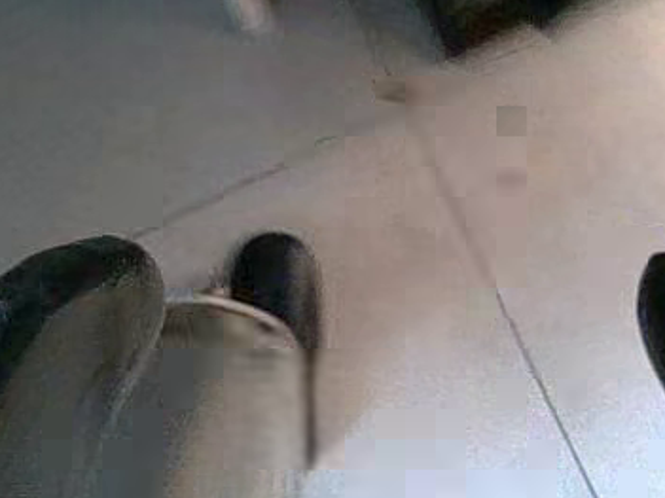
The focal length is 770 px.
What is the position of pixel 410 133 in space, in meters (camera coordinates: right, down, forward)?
(0.062, -0.093, 0.614)

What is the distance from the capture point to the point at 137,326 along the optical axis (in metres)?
0.102

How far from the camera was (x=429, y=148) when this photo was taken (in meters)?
0.615

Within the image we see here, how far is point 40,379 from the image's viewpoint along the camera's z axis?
2.86 inches

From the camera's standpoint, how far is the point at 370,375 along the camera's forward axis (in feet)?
2.035

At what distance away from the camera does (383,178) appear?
24.28 inches

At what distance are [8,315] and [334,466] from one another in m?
0.573

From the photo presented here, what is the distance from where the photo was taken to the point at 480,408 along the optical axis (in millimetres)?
617

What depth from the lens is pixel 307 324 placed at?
0.593 metres

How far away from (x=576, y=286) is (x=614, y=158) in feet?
0.354

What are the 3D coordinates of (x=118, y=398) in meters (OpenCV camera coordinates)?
(-0.027, 0.019, 0.099)

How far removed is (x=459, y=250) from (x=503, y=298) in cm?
5.1

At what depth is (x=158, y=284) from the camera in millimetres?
109

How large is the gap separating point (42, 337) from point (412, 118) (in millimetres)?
560

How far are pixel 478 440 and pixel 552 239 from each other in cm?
16.9

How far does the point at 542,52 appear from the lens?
60.8 centimetres

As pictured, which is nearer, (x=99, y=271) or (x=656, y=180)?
(x=99, y=271)

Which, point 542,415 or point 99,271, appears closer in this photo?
point 99,271

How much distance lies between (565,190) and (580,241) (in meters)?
0.043

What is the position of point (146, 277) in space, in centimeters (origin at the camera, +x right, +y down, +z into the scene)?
(-2.5, 0.4, 10.3)
